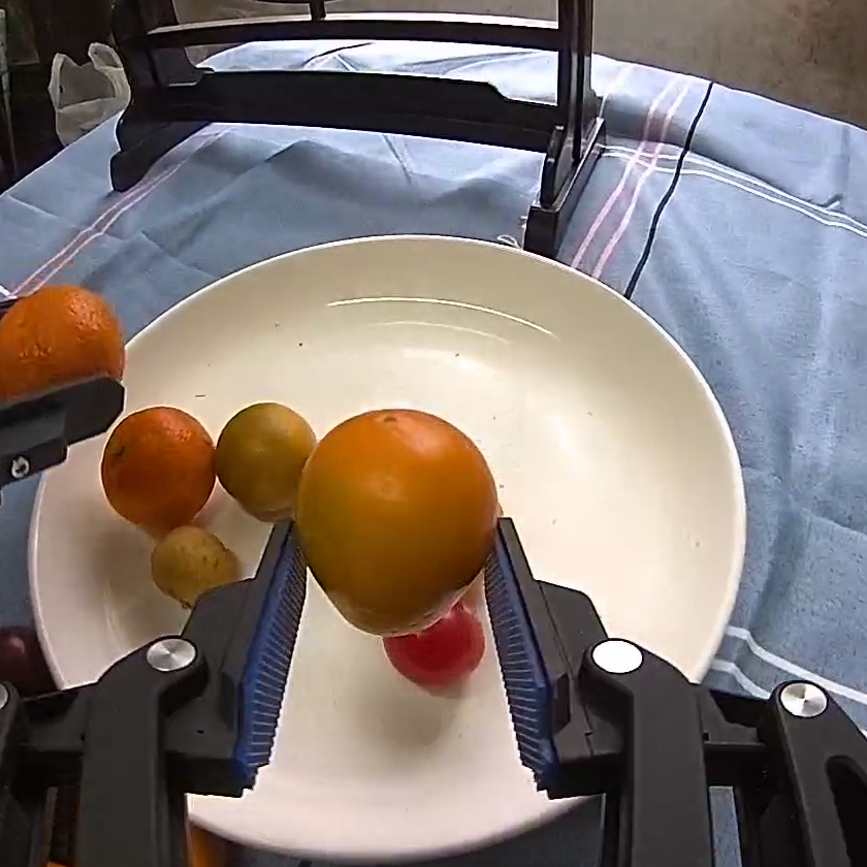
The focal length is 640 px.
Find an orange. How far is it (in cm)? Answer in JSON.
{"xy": [394, 509], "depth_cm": 10.1}
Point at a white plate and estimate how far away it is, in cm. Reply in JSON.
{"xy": [601, 435], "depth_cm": 24.0}
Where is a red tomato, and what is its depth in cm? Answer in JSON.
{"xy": [435, 657], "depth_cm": 16.9}
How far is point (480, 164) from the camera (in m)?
0.41
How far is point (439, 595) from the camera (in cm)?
10.3
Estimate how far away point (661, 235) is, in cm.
34.0
